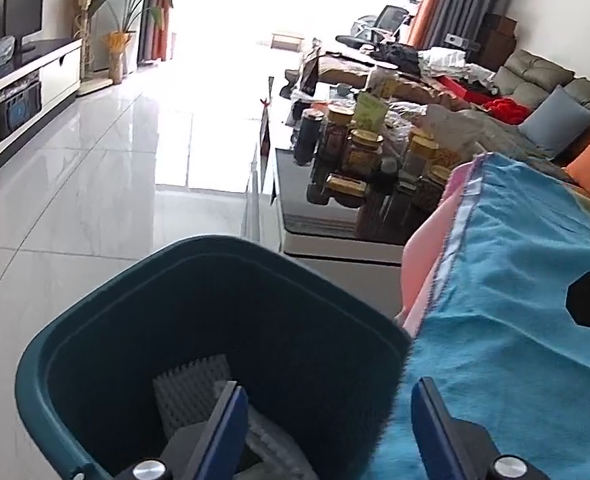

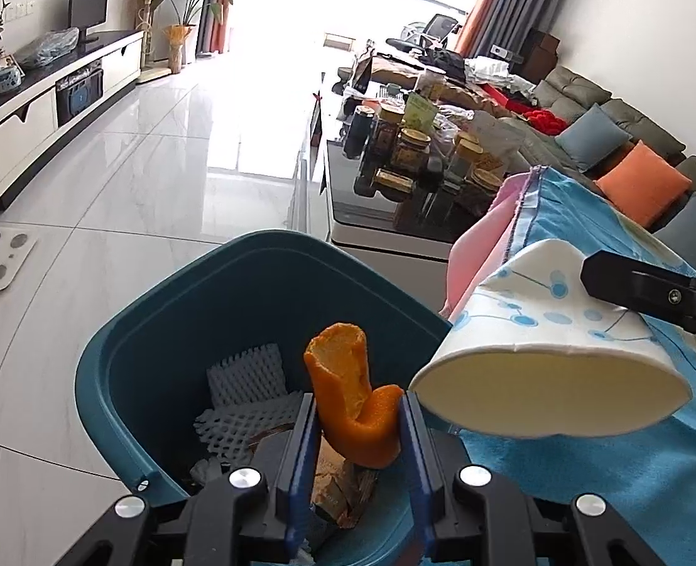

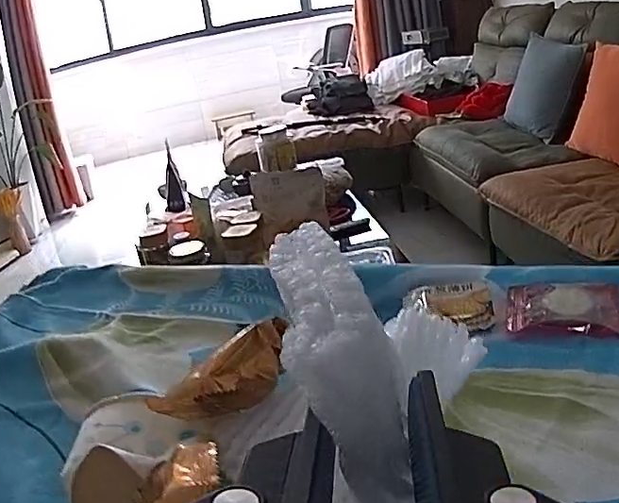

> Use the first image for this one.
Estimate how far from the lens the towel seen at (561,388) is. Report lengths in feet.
0.5 ft.
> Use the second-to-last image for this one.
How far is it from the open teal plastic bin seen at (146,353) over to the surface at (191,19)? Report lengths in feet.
9.7 ft.
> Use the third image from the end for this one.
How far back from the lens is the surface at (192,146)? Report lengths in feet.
6.0 ft.
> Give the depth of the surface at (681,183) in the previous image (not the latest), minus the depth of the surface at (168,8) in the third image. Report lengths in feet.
-10.1 ft.
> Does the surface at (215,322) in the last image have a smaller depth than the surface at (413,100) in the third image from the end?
Yes.
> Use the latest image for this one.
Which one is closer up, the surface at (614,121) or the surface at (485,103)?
The surface at (614,121).
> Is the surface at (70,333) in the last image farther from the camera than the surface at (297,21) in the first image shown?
No.
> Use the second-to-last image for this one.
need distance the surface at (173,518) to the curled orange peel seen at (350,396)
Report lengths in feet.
0.2 ft.
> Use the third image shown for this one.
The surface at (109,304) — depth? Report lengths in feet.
1.5 ft.
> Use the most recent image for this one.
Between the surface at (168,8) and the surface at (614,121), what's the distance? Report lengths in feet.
12.4 ft.
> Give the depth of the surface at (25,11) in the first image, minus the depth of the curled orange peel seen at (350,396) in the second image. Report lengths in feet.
4.8 ft.
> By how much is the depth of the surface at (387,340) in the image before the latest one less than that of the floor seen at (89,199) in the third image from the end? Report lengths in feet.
3.5 ft.
